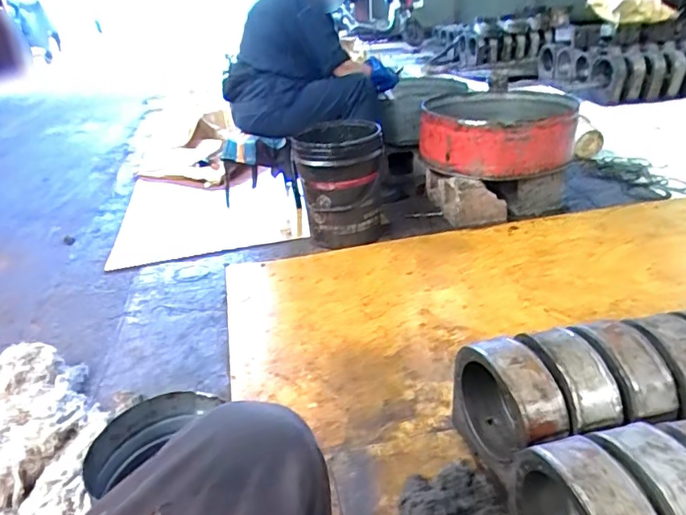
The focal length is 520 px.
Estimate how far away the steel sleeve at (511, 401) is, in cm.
92.2
